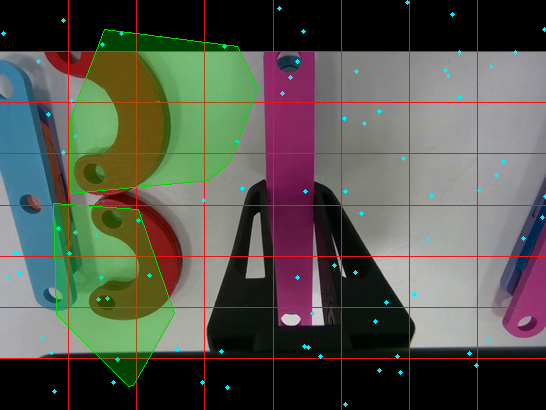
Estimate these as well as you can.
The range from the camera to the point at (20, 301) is 16 centimeters.
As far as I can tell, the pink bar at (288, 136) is 10 centimeters from the camera.
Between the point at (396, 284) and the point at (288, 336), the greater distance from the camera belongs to the point at (396, 284).
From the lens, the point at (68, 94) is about 12 centimeters away.
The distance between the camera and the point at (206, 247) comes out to 14 centimeters.
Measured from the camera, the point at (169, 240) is 14 centimeters away.
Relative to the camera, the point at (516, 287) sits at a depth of 14 centimeters.
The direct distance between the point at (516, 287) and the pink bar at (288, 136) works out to 15 centimeters.
